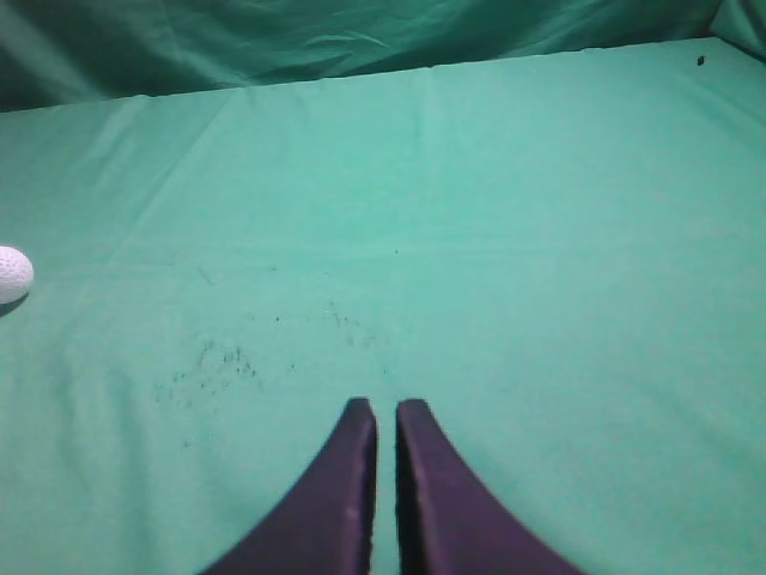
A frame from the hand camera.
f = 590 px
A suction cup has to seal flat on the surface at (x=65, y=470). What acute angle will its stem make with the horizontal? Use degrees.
90
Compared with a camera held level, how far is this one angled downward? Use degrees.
39
